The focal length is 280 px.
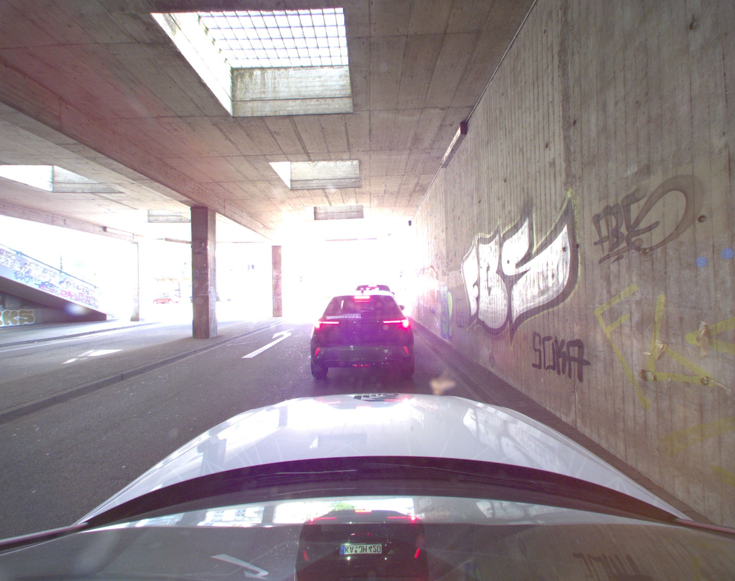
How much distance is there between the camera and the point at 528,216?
3.56 meters

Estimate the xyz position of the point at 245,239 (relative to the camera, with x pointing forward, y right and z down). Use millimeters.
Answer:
(16893, -7800, -2972)

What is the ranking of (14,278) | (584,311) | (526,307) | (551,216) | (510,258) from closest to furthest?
(584,311) < (551,216) < (526,307) < (510,258) < (14,278)

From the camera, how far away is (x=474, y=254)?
5.44m

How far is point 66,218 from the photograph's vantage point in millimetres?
12002

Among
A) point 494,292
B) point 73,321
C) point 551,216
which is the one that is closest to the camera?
point 551,216

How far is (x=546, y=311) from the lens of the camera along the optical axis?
3.22 m

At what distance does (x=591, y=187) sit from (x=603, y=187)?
0.54 ft

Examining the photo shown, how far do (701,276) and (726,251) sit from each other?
0.19 meters

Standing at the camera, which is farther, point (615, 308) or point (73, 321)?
point (73, 321)

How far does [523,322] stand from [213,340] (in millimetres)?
8080

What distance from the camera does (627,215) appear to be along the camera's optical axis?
7.19ft

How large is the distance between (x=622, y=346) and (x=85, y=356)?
10240mm

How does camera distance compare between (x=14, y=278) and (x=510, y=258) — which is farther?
(x=14, y=278)

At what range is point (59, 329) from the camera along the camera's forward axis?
12.4 meters

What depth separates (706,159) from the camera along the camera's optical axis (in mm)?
1676

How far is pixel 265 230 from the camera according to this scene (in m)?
13.3

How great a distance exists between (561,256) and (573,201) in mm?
549

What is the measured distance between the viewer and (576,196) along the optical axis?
107 inches

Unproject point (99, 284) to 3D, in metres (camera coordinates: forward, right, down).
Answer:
(17.15, -17.00, -0.25)

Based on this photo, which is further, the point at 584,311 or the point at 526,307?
the point at 526,307

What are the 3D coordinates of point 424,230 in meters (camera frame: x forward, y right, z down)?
(10.39, 1.94, -2.18)

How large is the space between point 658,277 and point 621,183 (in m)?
0.80
